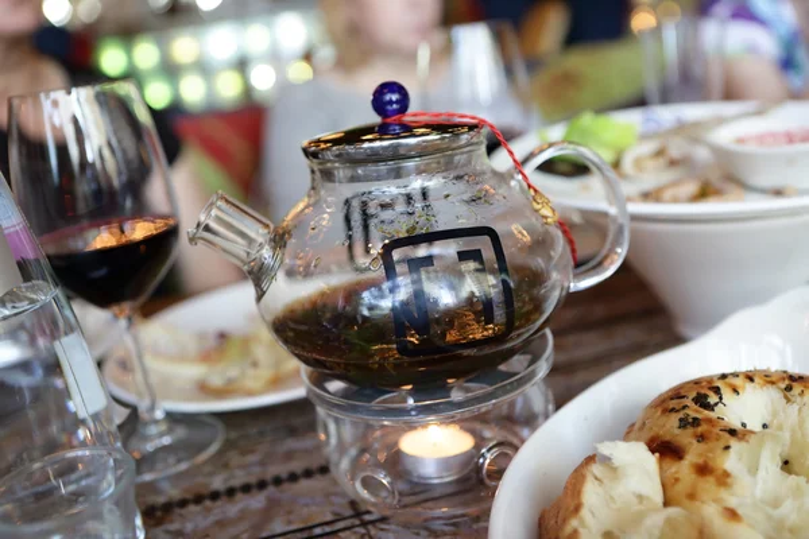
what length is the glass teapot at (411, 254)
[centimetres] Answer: About 18.1 cm.
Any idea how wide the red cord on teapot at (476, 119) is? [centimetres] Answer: About 0.3 cm.
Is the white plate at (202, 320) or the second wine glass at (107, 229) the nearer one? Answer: The second wine glass.
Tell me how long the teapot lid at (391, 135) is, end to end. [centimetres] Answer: About 7.4 cm.
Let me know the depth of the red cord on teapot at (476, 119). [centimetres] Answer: About 51.4 cm.
